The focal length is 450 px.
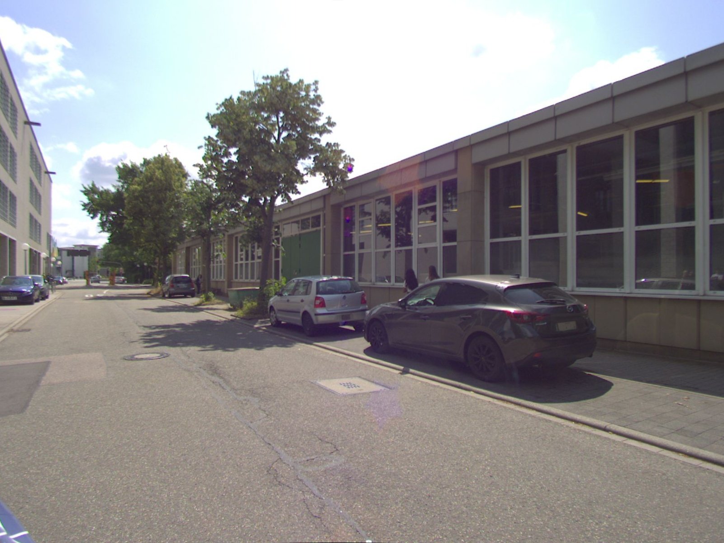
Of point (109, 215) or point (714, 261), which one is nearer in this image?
point (714, 261)

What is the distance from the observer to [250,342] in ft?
33.2

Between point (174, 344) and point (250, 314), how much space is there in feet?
19.1

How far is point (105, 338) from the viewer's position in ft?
35.0

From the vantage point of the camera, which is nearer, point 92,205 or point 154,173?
point 154,173

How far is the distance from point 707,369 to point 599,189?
2053 cm

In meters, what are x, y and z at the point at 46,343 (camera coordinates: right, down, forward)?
(-7.20, 1.59, 9.98)

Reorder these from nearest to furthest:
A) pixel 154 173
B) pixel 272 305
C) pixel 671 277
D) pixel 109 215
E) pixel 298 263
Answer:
pixel 671 277 → pixel 272 305 → pixel 298 263 → pixel 154 173 → pixel 109 215

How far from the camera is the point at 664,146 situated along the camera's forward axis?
9.59 meters

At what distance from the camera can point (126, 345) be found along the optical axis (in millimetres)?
9388

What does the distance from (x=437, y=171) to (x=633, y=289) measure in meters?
5.74

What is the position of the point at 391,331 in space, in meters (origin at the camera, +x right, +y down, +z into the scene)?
(0.51, 1.06, 8.17)

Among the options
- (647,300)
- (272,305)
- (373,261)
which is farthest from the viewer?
(373,261)

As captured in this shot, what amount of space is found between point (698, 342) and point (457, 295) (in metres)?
4.26

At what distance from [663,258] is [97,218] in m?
74.0

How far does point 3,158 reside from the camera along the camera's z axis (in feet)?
120

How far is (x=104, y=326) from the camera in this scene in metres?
13.1

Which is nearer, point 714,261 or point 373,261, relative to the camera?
point 714,261

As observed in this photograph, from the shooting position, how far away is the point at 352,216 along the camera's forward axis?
56.2 feet

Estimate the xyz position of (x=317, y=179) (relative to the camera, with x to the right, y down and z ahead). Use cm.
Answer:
(-141, -286, 1435)

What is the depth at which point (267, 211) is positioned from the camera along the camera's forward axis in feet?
53.3

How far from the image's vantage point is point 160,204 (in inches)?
1330

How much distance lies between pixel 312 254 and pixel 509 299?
48.2ft
